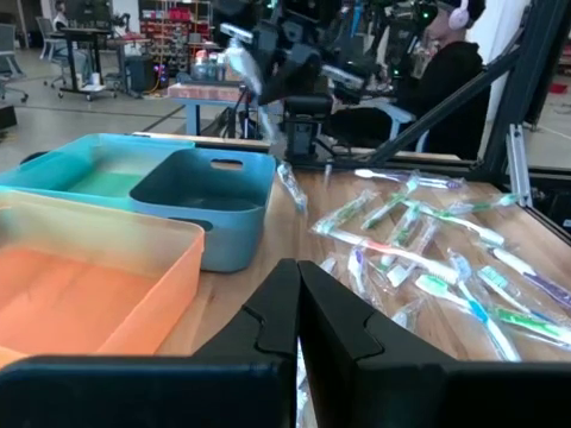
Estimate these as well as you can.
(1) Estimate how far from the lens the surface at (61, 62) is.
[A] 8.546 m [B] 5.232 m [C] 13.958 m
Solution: [B]
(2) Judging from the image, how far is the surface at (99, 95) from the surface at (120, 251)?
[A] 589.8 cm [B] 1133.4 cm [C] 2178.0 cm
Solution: [A]
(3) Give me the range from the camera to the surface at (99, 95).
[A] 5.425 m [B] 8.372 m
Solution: [A]
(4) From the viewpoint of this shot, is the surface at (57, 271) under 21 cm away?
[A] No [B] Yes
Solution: [A]
